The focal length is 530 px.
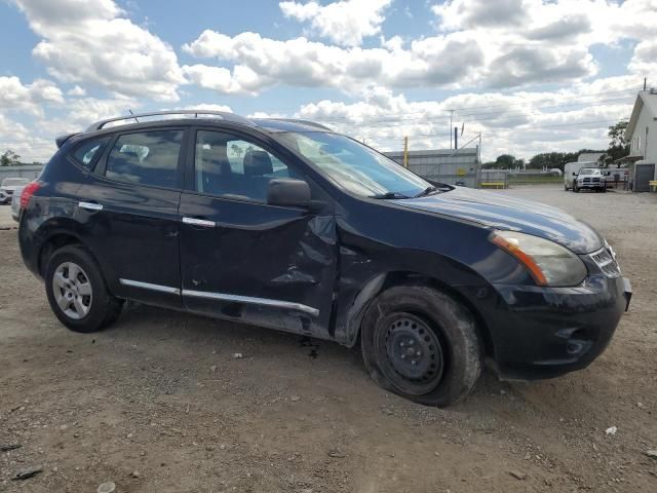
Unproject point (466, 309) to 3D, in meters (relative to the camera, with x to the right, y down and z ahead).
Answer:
(0.82, 0.37, 3.13)

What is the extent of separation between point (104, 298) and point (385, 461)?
2.91 metres

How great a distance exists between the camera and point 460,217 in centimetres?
320

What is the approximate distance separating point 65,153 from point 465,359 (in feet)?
12.8

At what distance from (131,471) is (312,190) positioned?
1.95 m

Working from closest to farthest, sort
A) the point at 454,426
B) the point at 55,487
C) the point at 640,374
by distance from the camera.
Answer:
1. the point at 55,487
2. the point at 454,426
3. the point at 640,374

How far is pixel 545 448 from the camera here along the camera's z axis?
2.87m

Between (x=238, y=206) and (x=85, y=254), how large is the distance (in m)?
1.67

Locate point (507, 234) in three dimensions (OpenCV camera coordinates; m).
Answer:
(1.03, -0.07, 3.05)

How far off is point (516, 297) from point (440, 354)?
56 cm

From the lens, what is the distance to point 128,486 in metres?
2.55

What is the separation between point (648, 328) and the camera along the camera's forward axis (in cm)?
463

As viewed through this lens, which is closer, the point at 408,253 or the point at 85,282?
the point at 408,253

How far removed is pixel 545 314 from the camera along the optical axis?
9.56ft

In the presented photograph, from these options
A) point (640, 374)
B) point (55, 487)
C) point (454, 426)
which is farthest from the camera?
point (640, 374)

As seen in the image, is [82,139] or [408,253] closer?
[408,253]

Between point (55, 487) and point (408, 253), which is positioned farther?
point (408, 253)

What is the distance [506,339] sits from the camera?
3.00 meters

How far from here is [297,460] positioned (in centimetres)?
276

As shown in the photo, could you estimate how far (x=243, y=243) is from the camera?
372 cm

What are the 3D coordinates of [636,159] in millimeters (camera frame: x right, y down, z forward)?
(26544, -7464, 45469)

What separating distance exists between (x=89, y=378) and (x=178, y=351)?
0.70 m

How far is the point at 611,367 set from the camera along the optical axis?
387 centimetres
